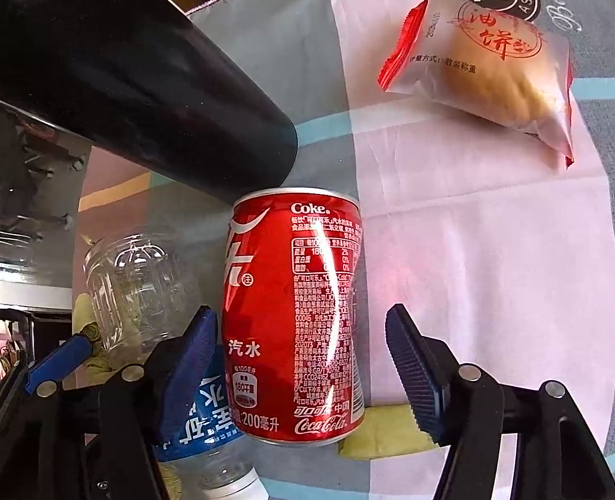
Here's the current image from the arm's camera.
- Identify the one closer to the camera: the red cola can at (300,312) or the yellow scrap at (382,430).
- Should be the red cola can.
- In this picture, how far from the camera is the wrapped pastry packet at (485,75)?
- 10.4 cm, roughly.
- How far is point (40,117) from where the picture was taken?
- I'd estimate 7.3 cm.
